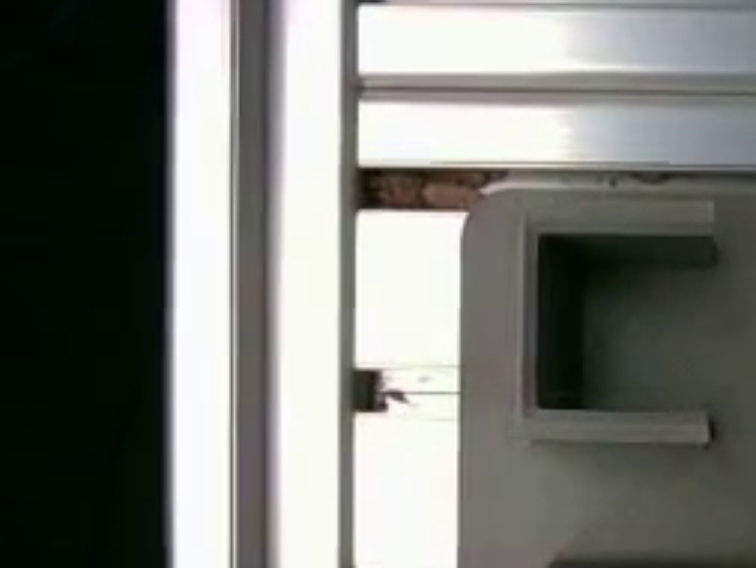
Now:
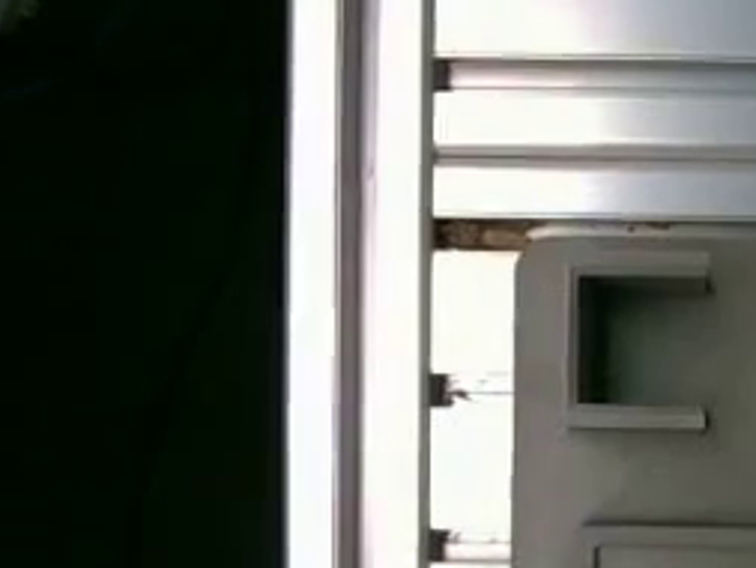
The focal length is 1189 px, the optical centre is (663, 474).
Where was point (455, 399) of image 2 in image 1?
[389, 401]
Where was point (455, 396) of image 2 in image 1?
[389, 397]
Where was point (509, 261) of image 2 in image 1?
[455, 223]
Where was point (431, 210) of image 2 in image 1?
[356, 158]
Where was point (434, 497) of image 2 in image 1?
[360, 528]
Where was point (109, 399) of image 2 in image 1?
[69, 400]
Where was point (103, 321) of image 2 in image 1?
[62, 317]
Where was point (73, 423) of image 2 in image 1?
[31, 426]
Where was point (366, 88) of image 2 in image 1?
[271, 1]
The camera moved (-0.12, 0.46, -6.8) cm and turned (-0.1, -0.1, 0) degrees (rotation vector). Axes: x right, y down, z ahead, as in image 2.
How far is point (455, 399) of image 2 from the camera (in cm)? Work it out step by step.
In image 1: (389, 401)
Lens distortion: small
With the camera's turn undone = (389, 401) rotated by (0.1, 0.1, 0) degrees = (391, 399)
Parallax in x = 391 - 455 = -64 px
Pixels from centre = 391 - 663 = -272 px
Depth = (focal length * move right - pixels from centre * move ahead) / parallax = (1189 * (-0.12) - (-272) * (-6.8)) / (-64) = (-142.68 - 1849.6) / (-64) = -1992.28 / (-64) = 31.1 cm
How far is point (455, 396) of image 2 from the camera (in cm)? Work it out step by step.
In image 1: (389, 397)
Lens distortion: small
With the camera's turn undone = (389, 397) rotated by (0.1, 0.1, 0) degrees = (391, 395)
Parallax in x = 391 - 455 = -64 px
Pixels from centre = 391 - 663 = -272 px
Depth = (focal length * move right - pixels from centre * move ahead) / parallax = (1189 * (-0.12) - (-272) * (-6.8)) / (-64) = (-142.68 - 1849.6) / (-64) = -1992.28 / (-64) = 31.1 cm
